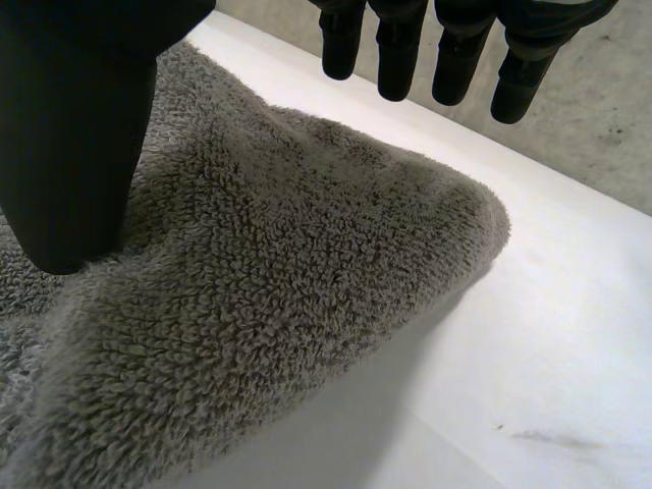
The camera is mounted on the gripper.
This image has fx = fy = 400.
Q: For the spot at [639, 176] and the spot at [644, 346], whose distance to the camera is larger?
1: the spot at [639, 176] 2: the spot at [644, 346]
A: 1
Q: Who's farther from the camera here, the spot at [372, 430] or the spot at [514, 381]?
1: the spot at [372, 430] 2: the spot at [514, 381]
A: 2
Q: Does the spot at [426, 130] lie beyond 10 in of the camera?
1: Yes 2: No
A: 1
